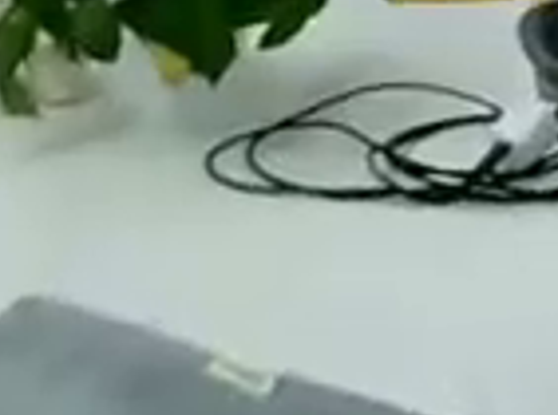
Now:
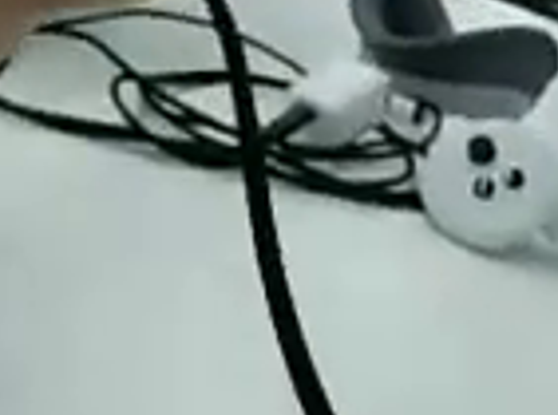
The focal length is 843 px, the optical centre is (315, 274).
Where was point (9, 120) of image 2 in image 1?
[307, 201]
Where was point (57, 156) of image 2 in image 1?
[344, 219]
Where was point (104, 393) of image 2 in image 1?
[422, 359]
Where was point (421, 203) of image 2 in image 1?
out of view
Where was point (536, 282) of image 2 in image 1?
out of view
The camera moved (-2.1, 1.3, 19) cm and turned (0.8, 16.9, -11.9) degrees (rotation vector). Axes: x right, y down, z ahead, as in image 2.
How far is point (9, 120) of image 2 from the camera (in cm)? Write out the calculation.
Same point in image 1: (307, 201)
Lens distortion: too large to triangulate
Depth by eye ≈ 38.3 cm
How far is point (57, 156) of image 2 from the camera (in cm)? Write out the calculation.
Same point in image 1: (344, 219)
Lens distortion: too large to triangulate
Depth by eye ≈ 36.5 cm
